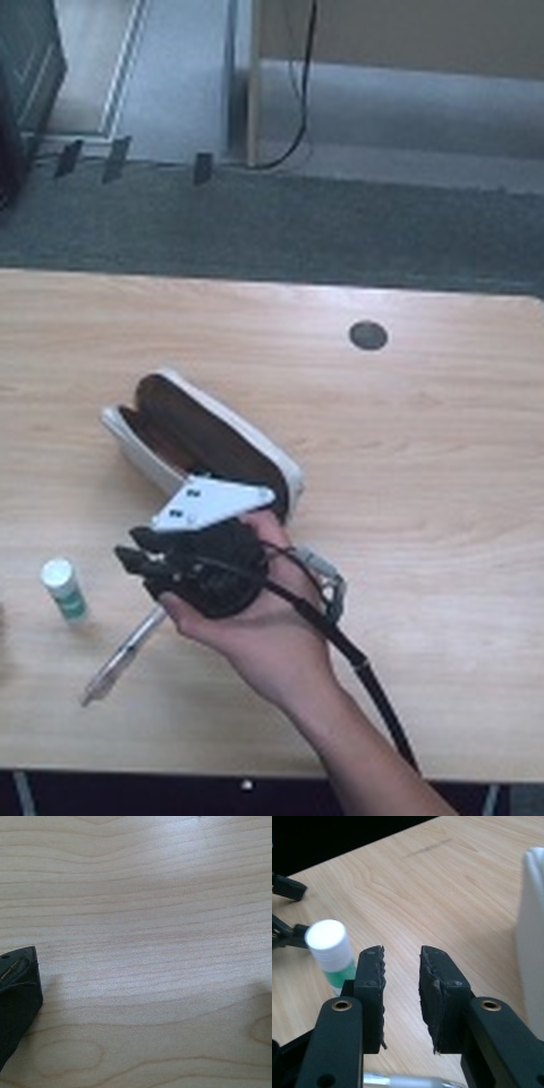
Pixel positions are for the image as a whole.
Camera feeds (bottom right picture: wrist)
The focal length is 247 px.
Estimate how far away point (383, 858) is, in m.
0.375
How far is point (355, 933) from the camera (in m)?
0.285
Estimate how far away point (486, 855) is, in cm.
35.1
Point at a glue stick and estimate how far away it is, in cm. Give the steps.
Location: (329, 949)
Endpoints: (318, 963), (350, 944)
Size in the image = √((350 − 318)² + (963 − 944)²) = 37 px
Real size ≈ 2.4 cm
Depth = focal length × real size ÷ size in the image = 247 × 2.4 ÷ 37 = 16.0 cm
